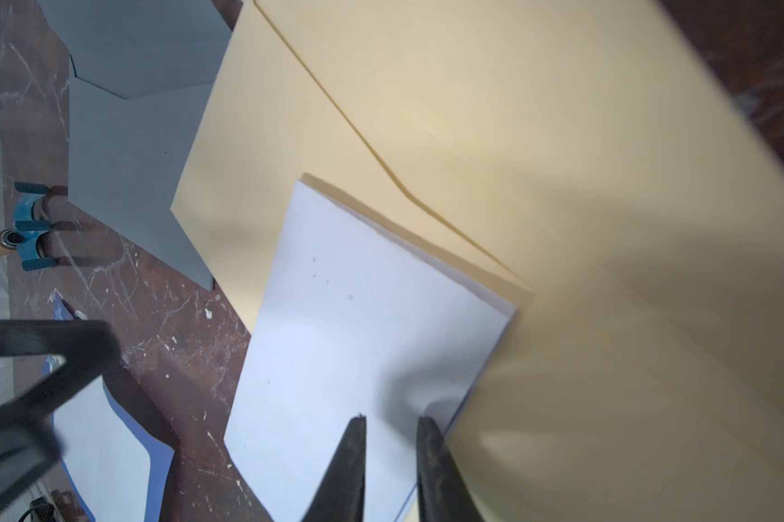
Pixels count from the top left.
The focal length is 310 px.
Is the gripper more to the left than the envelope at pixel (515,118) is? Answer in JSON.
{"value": true}
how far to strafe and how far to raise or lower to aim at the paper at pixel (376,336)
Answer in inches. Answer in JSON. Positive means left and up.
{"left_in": 0.2, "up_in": 0.8}
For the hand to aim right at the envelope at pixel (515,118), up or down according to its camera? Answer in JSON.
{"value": "up"}
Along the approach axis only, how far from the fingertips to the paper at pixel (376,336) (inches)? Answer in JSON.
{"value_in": 0.7}
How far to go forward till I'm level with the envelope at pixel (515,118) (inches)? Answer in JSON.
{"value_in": 0.9}
